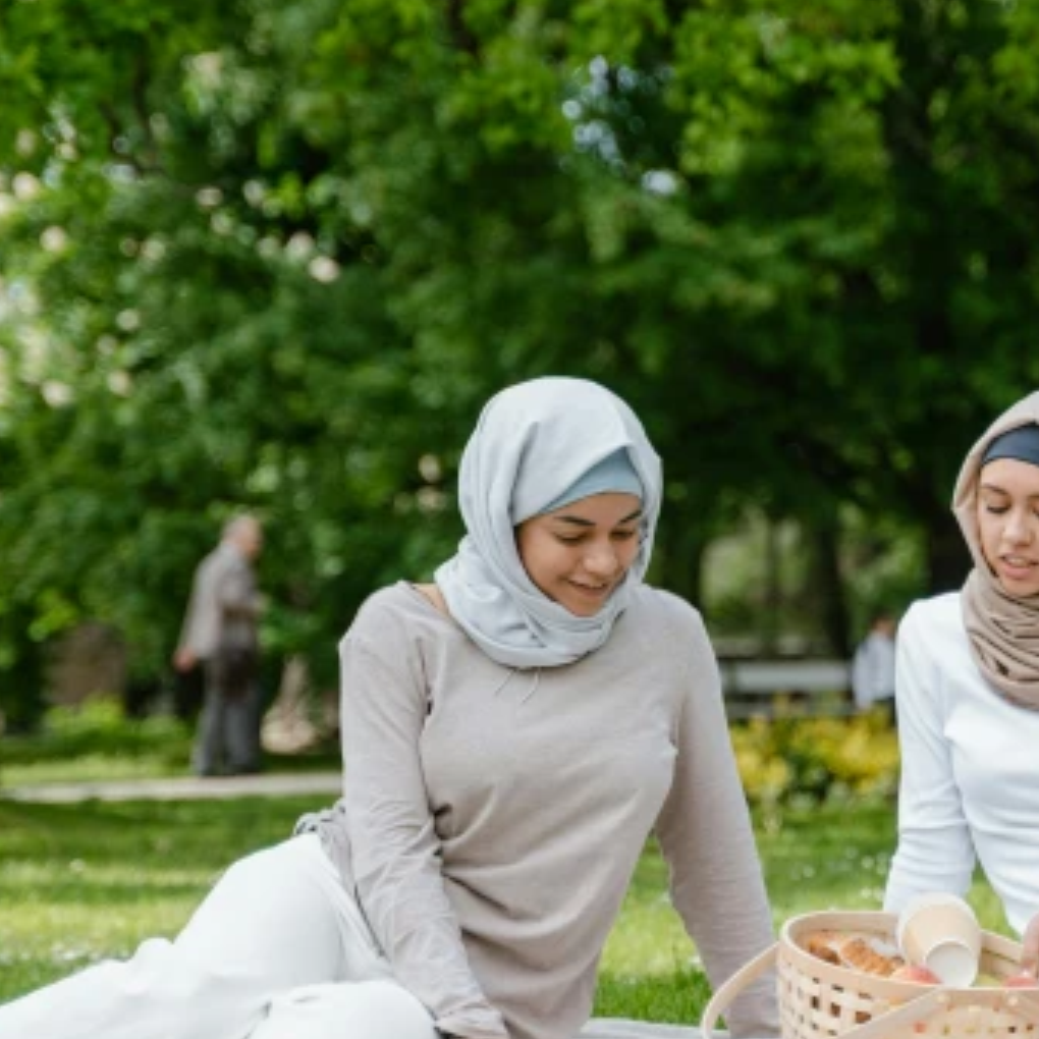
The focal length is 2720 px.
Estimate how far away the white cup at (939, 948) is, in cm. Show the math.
Endpoints: (943, 896), (943, 985)
Real span ≈ 16.8 cm
Span in pixels = 985 - 896 = 89 px
Depth = focal length × real span / span in pixels = 2720 × 16.8 / 89 = 513.4 cm
